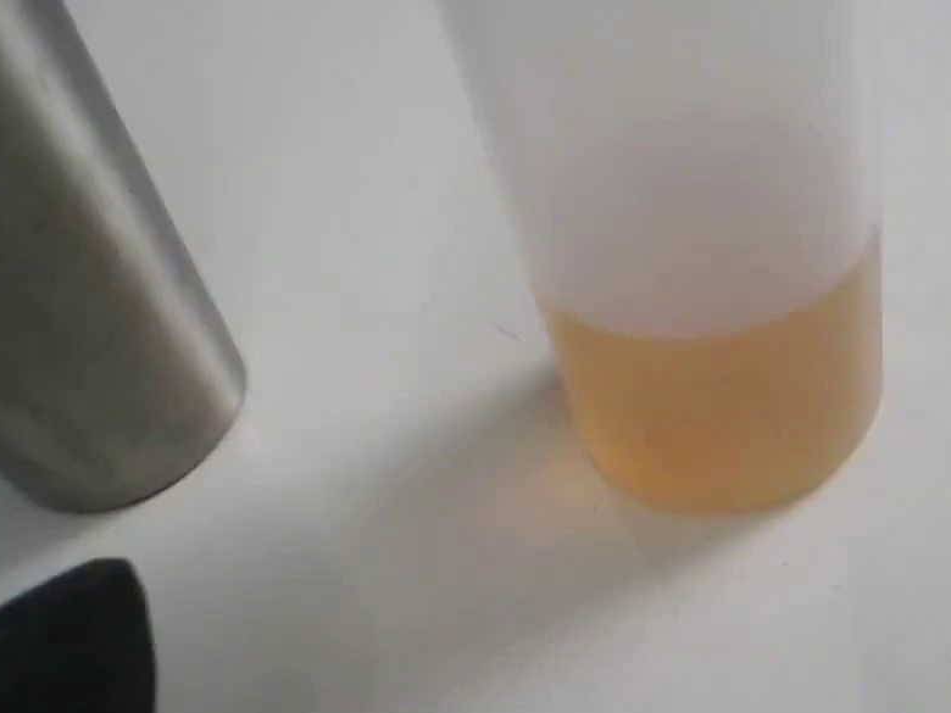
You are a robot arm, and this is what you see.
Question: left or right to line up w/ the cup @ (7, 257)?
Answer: Left

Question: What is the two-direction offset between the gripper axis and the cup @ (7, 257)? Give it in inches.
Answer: 4.2 in to the left, 0.9 in up

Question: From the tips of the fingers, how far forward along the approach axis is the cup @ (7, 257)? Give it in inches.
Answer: 3.4 in

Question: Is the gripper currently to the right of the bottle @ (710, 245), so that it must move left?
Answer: No

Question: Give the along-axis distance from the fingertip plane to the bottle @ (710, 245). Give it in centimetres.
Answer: 5.7 cm

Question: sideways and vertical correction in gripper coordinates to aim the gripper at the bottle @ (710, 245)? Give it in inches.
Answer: 0.5 in to the right, 1.3 in up

